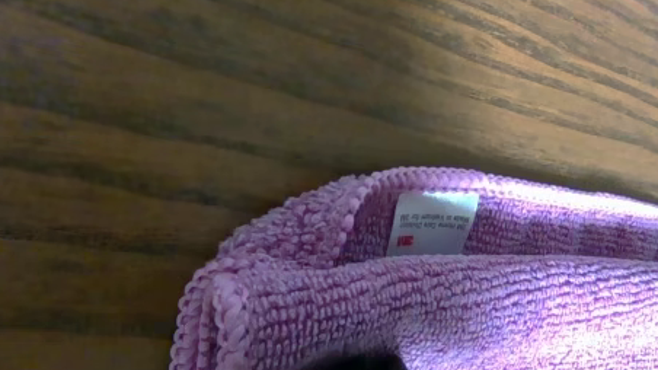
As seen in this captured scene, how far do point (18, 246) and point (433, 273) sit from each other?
0.225 feet

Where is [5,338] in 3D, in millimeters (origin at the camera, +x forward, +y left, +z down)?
(74, 49, 24)

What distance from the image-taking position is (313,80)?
0.093 metres

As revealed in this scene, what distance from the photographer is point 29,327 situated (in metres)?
0.076

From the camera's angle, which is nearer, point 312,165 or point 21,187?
point 21,187

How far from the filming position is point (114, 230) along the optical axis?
0.080m

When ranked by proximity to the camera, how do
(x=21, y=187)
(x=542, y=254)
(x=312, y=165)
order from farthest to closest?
(x=542, y=254)
(x=312, y=165)
(x=21, y=187)

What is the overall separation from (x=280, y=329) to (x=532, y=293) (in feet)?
0.188

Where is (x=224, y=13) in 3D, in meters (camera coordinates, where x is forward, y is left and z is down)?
(0.084, 0.018, -0.029)

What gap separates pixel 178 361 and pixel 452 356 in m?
0.053

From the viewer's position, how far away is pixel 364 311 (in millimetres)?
80

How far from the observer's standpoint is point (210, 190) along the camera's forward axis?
0.282 ft

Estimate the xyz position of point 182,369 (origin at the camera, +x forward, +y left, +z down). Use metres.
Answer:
(0.080, 0.025, 0.031)

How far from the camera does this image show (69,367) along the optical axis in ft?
0.258

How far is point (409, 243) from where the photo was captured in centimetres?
9.8

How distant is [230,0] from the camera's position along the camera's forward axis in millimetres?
85

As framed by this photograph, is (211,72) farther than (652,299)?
No

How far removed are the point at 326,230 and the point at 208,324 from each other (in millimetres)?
26

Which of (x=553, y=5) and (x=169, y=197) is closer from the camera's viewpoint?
(x=169, y=197)

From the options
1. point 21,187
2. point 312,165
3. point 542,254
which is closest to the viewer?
point 21,187

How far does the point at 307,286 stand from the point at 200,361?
0.021 metres

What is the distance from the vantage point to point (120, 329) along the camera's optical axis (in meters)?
0.082
